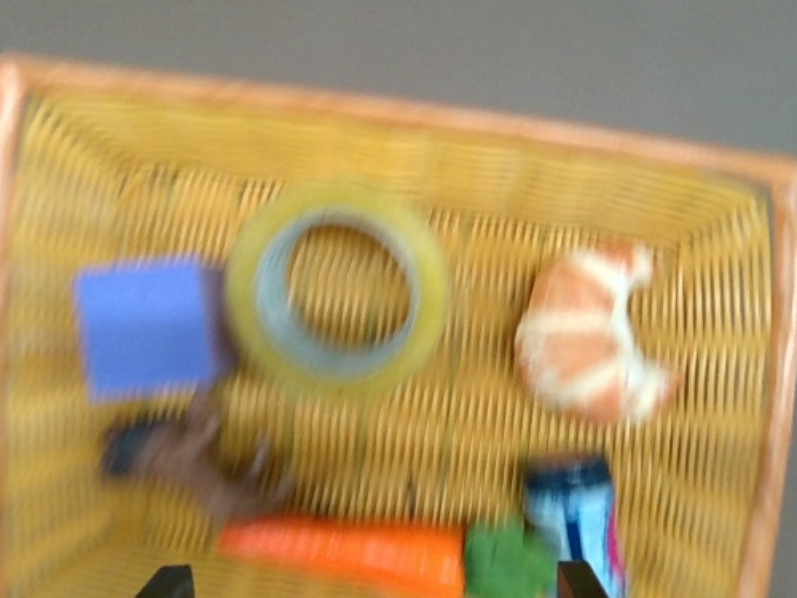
Relative to the gripper, the tape located at 266,329 is on the left.
best vertical move in the frame to get away from the croissant located at 579,356: down
direction to move the purple cube located at 150,316 to reach the croissant located at 579,356, left or right: right
For the carrot located at 412,560 to get to the croissant located at 579,356, it must be dragged across the image to the right.
In image terms, the vertical direction the purple cube located at 150,316 must move to reach the carrot located at 412,560 is down.
Considering only the image's vertical axis, the way the tape located at 266,329 lies from the carrot located at 412,560 is up.
